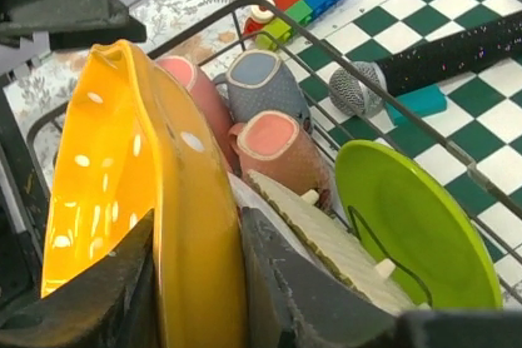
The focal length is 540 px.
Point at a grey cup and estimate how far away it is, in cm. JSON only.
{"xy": [259, 83], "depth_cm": 42.9}
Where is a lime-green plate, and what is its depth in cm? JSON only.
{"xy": [407, 208], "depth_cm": 33.5}
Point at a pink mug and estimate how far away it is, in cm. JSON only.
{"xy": [274, 147], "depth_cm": 39.0}
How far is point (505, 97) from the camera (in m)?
0.490
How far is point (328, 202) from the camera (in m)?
0.437
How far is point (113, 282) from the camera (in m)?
0.091
